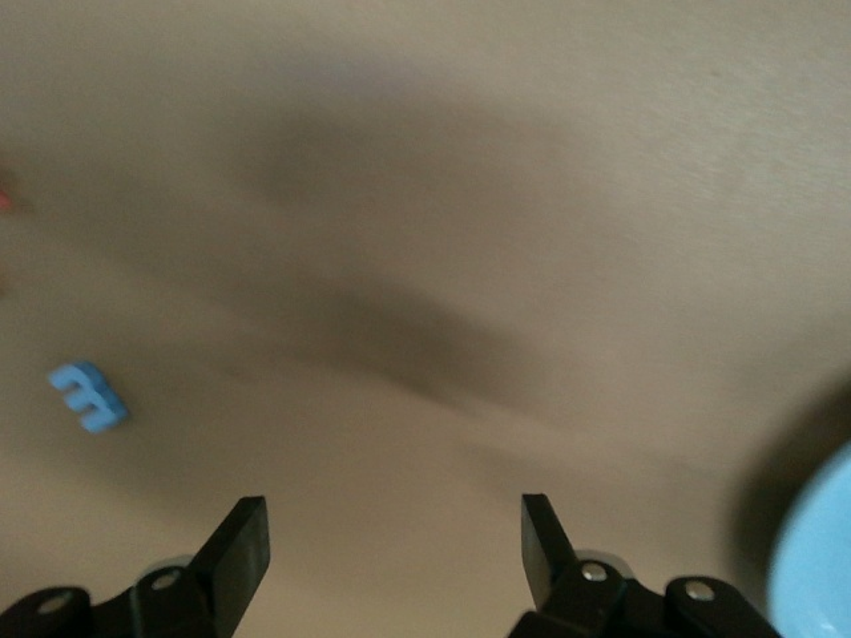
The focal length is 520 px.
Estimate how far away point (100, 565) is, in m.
0.32
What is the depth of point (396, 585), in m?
0.28
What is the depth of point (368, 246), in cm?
21.3
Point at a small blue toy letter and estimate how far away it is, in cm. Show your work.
Pixel: (93, 398)
Edge pixels: (66, 365), (112, 426)
Span in the image = sqrt((112 - 66)**2 + (426 - 365)**2) = 76 px
Physical span ~ 3.9 cm
Depth = focal length * physical span / span in the image = 520 * 3.9 / 76 = 26.7 cm
